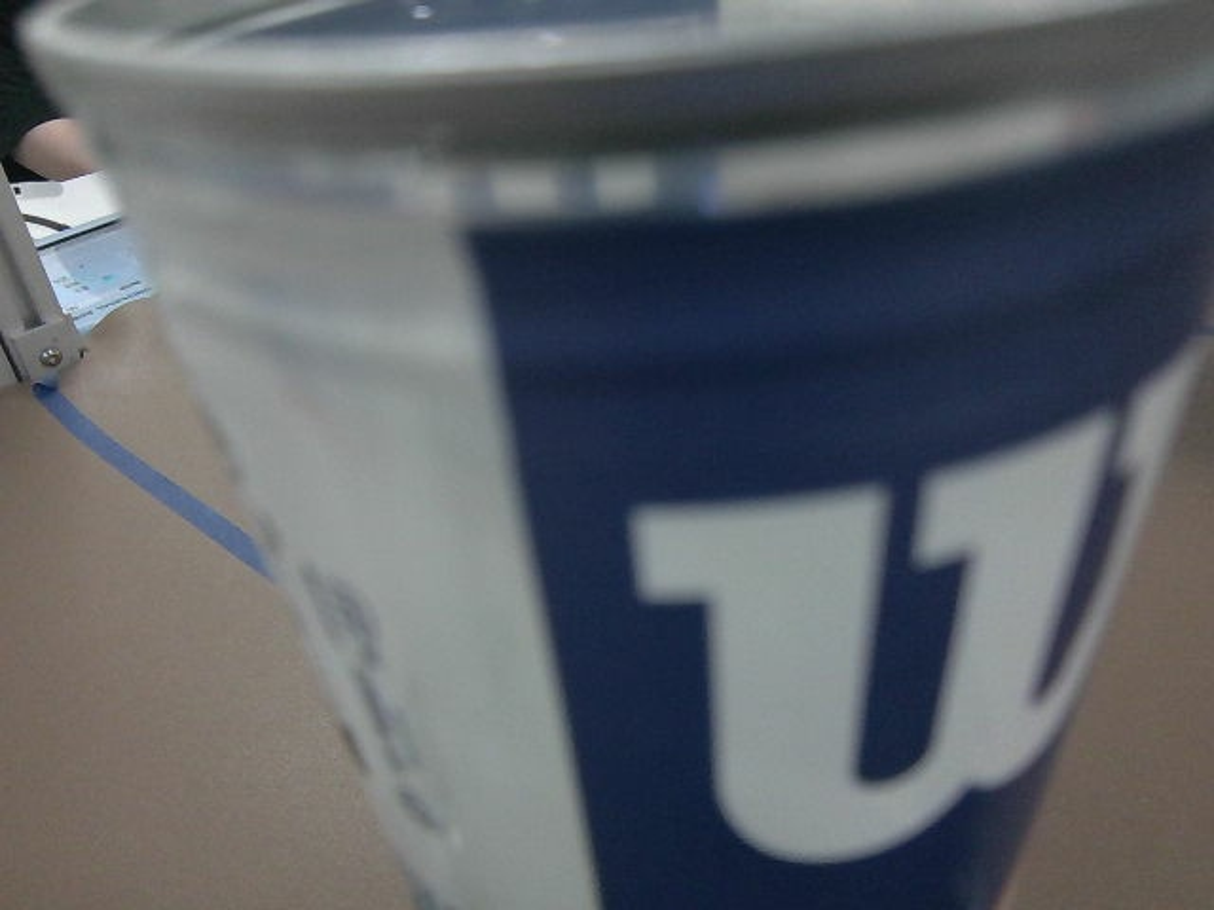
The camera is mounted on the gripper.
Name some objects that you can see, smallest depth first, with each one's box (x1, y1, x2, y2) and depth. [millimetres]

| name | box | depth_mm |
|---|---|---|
| blue tape strip | [34, 385, 269, 578] | 370 |
| metal bracket | [0, 317, 87, 387] | 436 |

